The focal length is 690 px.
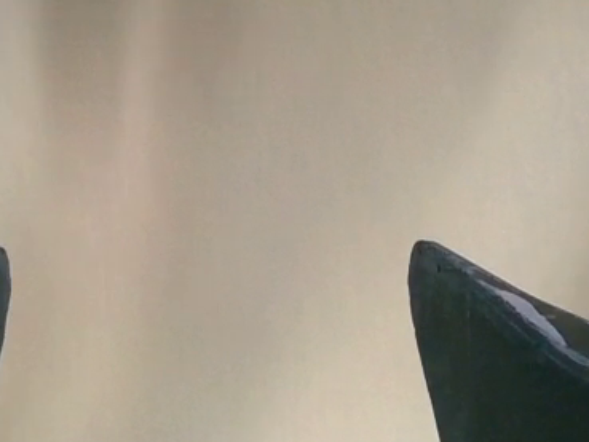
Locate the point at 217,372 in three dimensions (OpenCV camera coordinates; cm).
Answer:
(-3.3, 6.3, 29.0)

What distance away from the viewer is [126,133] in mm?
233

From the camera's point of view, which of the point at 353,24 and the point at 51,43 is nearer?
the point at 51,43

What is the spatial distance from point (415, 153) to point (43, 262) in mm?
144

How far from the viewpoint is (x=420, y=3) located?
23.7 centimetres

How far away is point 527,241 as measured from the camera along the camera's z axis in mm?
295

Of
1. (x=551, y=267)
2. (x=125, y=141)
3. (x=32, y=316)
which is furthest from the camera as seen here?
(x=551, y=267)

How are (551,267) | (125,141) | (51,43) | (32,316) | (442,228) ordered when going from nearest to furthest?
(51,43)
(125,141)
(32,316)
(442,228)
(551,267)

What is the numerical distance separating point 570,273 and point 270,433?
14.6 centimetres

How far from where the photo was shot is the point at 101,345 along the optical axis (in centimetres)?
27.1

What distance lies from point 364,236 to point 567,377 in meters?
0.188

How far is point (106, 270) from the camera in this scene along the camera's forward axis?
0.256 m

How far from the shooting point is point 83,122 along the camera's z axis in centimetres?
22.8

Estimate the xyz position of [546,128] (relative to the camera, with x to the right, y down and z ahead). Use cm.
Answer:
(9.5, -3.6, 27.2)

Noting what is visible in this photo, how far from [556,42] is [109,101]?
161mm

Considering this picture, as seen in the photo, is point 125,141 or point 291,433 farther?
point 291,433

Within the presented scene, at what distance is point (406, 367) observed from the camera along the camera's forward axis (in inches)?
12.27

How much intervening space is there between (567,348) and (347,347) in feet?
0.682

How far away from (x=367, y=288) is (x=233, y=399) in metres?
0.075

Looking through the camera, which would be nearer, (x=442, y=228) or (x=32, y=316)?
(x=32, y=316)

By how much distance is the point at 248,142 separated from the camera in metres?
0.246

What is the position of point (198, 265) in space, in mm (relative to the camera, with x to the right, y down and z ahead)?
(-37, 17, 264)

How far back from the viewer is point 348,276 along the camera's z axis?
0.926ft
